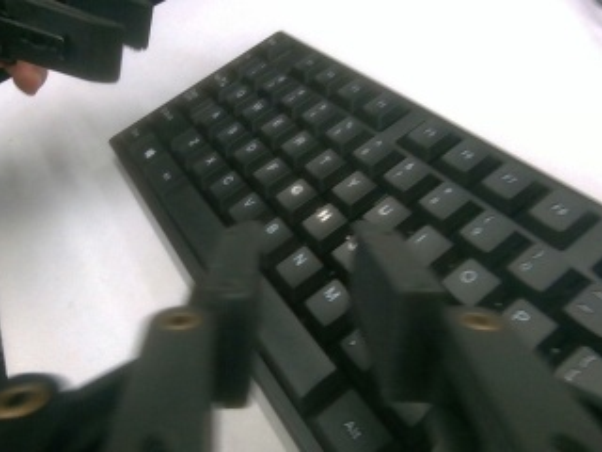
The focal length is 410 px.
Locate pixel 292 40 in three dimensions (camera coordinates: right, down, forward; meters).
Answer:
(-0.006, -0.112, 0.247)

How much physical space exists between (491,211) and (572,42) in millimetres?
146

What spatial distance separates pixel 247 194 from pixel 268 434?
9.5 centimetres

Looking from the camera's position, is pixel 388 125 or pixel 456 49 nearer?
pixel 388 125

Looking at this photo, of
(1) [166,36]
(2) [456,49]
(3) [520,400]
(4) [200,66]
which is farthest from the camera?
(1) [166,36]

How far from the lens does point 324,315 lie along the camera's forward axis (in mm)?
138

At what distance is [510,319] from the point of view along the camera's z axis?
125 mm

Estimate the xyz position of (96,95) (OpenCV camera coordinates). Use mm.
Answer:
(-153, -98, 294)

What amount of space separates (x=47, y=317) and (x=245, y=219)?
0.107 m

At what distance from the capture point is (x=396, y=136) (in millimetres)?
183

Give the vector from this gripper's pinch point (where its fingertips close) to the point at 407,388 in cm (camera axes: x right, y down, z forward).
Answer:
(1.9, 2.3, -3.6)

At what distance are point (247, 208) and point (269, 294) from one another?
0.140 feet

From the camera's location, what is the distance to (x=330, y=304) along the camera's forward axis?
140 mm

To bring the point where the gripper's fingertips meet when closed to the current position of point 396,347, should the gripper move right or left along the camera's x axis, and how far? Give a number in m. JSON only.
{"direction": "right", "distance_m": 0.017}

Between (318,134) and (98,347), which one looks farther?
(318,134)

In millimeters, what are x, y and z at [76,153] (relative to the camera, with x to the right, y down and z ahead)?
(-147, -47, 255)

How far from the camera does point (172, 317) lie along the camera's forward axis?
6.8cm

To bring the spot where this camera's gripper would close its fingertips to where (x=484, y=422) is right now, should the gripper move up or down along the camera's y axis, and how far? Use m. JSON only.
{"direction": "down", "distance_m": 0.019}

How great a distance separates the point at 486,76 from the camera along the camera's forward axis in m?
0.226

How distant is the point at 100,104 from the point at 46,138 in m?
0.045

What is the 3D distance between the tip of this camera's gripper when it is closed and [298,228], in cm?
5.2

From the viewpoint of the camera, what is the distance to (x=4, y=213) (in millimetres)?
233

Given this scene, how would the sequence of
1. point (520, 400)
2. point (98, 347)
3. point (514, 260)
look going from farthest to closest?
point (98, 347) > point (514, 260) > point (520, 400)

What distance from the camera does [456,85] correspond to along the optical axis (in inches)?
8.87

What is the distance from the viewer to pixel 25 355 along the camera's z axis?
0.568 ft

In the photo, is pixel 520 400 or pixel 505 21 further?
pixel 505 21

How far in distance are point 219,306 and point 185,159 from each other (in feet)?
0.482
